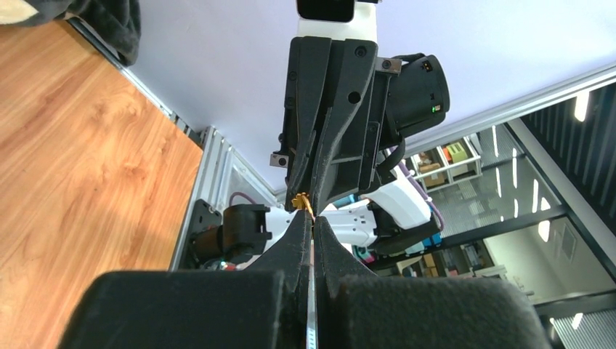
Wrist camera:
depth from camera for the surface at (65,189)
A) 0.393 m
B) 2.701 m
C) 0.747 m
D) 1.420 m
A
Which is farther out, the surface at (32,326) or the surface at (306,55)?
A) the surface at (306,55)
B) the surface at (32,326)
B
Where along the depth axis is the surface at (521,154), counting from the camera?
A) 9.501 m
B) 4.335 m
B
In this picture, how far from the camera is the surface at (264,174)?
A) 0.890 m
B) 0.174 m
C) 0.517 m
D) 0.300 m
A
